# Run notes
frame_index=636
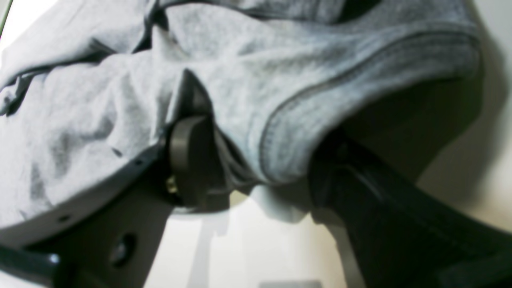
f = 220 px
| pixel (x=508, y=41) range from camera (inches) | 3 |
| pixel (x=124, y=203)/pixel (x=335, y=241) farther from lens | pixel (x=335, y=241) |
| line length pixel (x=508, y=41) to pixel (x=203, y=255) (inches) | 7 |
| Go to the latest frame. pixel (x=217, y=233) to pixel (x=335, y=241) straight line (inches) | 3 |
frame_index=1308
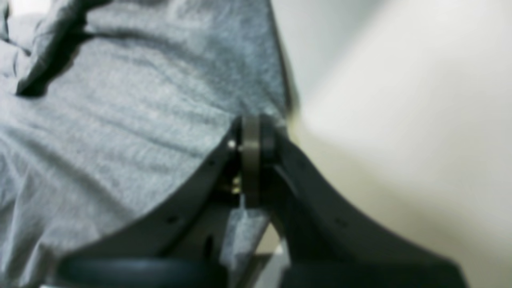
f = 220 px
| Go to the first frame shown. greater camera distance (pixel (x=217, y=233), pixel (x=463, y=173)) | pixel (x=217, y=233) |
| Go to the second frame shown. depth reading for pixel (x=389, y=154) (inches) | 4 |
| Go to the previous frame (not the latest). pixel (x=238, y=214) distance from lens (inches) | 5 |
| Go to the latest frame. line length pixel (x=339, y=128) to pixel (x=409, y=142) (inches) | 1 |
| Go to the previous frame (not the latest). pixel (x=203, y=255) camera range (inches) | 5 |
